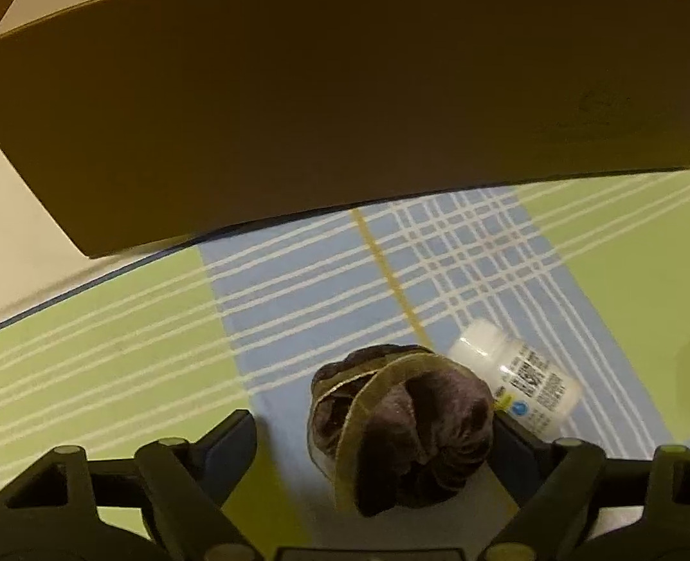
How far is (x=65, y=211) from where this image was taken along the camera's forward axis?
6.59 inches

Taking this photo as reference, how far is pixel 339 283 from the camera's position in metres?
0.20

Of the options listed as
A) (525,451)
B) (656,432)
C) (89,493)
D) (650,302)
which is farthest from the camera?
(650,302)

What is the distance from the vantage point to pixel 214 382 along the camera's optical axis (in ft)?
0.58

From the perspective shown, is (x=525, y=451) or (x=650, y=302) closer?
(x=525, y=451)

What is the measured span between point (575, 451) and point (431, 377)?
0.05 m

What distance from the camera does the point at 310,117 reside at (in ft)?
0.52

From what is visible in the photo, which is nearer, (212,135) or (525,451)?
(525,451)

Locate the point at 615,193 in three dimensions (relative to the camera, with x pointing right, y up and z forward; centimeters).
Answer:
(14.1, 4.8, 22.1)

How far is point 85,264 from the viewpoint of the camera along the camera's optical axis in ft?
0.66

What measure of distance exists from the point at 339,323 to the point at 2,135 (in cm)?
14.5

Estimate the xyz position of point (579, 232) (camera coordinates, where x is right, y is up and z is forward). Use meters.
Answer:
(0.111, 0.024, 0.209)

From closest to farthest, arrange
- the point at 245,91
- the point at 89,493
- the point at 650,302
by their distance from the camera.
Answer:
the point at 89,493
the point at 245,91
the point at 650,302

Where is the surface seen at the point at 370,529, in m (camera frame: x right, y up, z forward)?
(0.008, -0.085, 0.150)

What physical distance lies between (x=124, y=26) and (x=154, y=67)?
0.02 metres

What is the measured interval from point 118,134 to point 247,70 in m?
0.05

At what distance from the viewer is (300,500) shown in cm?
15.5

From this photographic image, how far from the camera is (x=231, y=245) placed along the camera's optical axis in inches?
8.12

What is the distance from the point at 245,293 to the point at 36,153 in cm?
10.1

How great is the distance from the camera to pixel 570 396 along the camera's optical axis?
0.15 meters

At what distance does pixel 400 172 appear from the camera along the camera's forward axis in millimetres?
196

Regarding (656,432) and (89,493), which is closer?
(89,493)

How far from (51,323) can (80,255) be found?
3.5 cm
